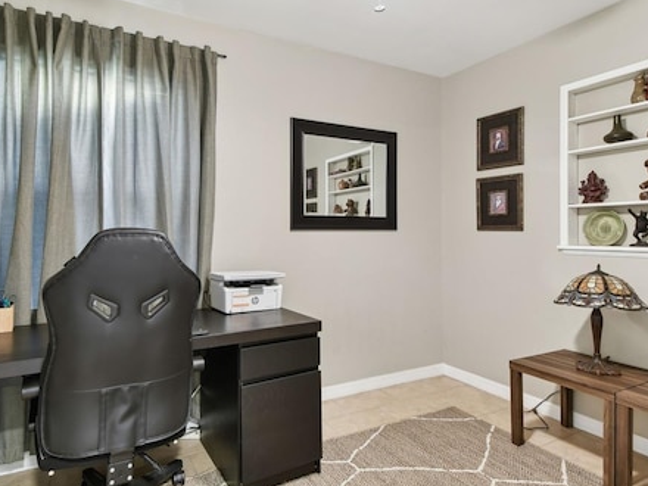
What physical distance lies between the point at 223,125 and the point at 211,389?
1.58 meters

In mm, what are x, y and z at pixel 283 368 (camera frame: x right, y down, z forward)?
(-196, 594, 2103)

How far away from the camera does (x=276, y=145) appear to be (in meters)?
2.95

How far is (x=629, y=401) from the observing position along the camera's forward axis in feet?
6.79

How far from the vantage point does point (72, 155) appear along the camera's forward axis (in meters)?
2.21

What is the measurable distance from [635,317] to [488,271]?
40.2 inches

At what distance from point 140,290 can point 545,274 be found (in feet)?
8.56

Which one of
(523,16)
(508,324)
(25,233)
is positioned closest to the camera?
(25,233)

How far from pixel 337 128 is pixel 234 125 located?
2.66ft

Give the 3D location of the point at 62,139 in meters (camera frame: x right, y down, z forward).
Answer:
(-1.35, -0.54, 2.17)

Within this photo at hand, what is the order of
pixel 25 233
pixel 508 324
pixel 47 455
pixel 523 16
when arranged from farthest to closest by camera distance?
pixel 508 324 → pixel 523 16 → pixel 25 233 → pixel 47 455

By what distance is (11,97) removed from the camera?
2049 mm

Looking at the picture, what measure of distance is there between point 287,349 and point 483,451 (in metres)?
1.29

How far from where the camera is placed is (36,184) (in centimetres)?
216

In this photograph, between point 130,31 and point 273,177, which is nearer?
point 130,31

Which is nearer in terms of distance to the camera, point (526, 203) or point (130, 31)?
point (130, 31)

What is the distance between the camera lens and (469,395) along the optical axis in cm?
335

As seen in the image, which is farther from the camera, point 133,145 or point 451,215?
point 451,215

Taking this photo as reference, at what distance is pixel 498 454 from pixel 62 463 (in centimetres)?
211

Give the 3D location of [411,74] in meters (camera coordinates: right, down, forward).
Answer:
(0.73, -1.41, 3.58)

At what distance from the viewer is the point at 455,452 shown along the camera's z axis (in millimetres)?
2475

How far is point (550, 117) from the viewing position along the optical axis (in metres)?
2.94

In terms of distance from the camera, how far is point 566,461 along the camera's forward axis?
2407 millimetres
